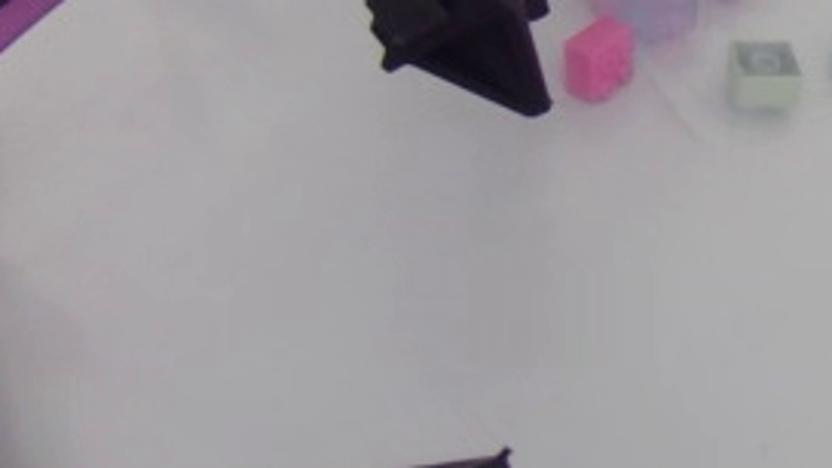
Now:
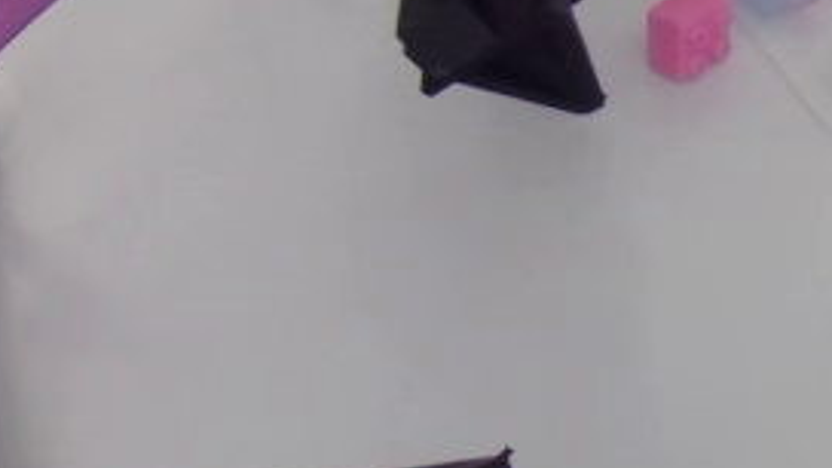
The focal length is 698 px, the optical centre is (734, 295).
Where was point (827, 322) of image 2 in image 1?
[707, 294]
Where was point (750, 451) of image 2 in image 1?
[647, 397]
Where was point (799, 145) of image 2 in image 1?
[682, 152]
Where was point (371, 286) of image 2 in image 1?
[327, 282]
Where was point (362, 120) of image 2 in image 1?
[310, 144]
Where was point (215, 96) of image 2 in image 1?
[174, 125]
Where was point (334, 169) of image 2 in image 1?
[289, 187]
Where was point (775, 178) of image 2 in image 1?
[661, 181]
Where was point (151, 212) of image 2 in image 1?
[122, 229]
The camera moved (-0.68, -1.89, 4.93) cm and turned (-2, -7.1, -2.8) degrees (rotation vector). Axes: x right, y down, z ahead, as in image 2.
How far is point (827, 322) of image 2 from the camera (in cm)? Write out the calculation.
Same point in image 1: (707, 294)
Lens distortion: small
Without the rotation = (707, 294) rotated by (2, 7.1, 2.8) degrees = (794, 270)
Disparity in y = 270 - 322 = -52 px
Pixels from centre = 270 - 295 = -25 px
Depth = (focal length * move down - pixels from centre * move ahead) / disparity = (698 * (-1.89) - (-25) * 4.93) / (-52) = (-1319.22 - (-123.25)) / (-52) = -1195.97 / (-52) = 23.0 cm
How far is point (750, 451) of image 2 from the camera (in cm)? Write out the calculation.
Same point in image 1: (647, 397)
Lens distortion: small
Without the rotation = (647, 397) rotated by (2, 7.1, 2.8) degrees = (730, 369)
Disparity in y = 369 - 451 = -82 px
Pixels from centre = 369 - 295 = 74 px
Depth = (focal length * move down - pixels from centre * move ahead) / disparity = (698 * (-1.89) - 74 * 4.93) / (-82) = (-1319.22 - 364.82) / (-82) = -1684.04 / (-82) = 20.5 cm
